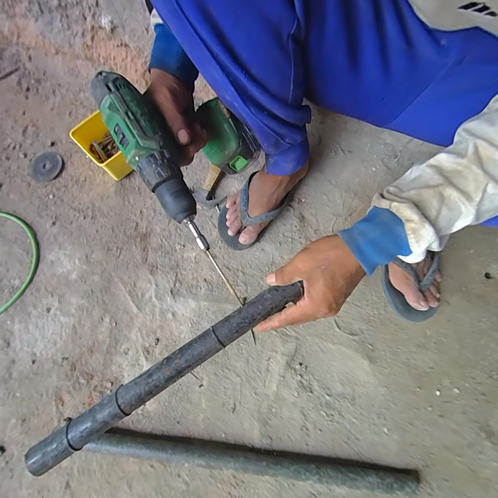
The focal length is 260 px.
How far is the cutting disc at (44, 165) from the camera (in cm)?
59.4
